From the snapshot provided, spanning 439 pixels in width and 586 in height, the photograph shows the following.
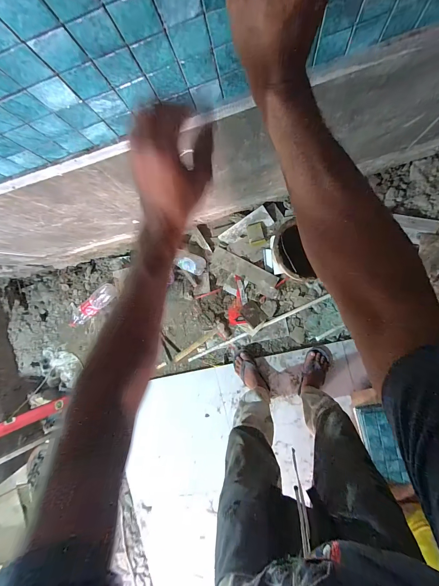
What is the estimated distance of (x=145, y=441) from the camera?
4.718 ft

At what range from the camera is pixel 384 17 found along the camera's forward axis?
385 mm

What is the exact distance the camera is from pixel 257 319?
128.7 centimetres

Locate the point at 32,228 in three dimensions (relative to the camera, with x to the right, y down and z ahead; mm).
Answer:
(-593, -204, 850)

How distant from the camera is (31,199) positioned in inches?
26.23

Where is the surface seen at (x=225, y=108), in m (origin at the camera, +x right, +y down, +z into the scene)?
(0.011, -0.334, 0.487)

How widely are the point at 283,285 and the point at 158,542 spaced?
151.9 cm

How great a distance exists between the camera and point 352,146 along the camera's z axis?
81.2 centimetres

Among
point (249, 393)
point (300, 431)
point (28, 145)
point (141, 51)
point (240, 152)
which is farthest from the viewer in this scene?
point (300, 431)

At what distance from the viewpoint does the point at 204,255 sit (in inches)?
52.58

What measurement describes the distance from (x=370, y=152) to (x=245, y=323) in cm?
82.0

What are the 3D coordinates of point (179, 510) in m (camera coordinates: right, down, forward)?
(-0.208, 1.132, 1.398)

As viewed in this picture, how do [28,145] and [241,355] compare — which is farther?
[241,355]

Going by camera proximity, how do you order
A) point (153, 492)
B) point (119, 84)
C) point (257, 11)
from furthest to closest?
1. point (153, 492)
2. point (119, 84)
3. point (257, 11)

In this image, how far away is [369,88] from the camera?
552 mm

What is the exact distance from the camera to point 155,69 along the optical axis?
1.256 ft

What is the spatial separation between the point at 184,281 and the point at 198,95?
974 mm

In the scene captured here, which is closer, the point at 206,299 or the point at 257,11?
the point at 257,11

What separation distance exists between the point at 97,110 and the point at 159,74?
0.116 metres

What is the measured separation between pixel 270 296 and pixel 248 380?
402 mm

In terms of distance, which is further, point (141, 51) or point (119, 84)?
point (119, 84)

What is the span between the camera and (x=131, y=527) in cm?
149.5

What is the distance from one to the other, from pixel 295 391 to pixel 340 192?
1153 mm
